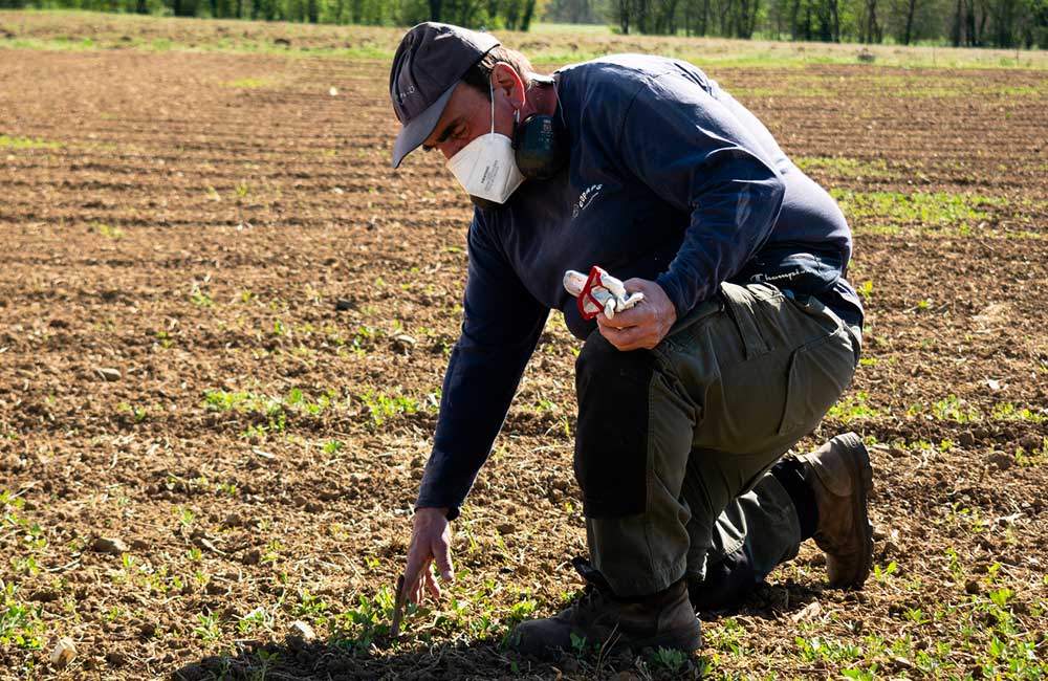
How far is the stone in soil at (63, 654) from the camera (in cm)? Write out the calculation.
Edges: (72, 639), (53, 666)
Real size ≈ 8.7 cm
Apparent size = √((72 − 53)² + (666 − 639)²) = 33 px
Focal length ≈ 1130 px
Distance from the camera = focal length × real size ÷ apparent size = 1130 × 8.7 ÷ 33 = 297.9 cm
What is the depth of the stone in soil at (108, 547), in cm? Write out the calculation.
Edges: (90, 544), (127, 549)
Real size ≈ 12.0 cm
Apparent size = √((127 − 90)² + (549 − 544)²) = 37 px
Distance from the camera = focal length × real size ÷ apparent size = 1130 × 12.0 ÷ 37 = 366.5 cm
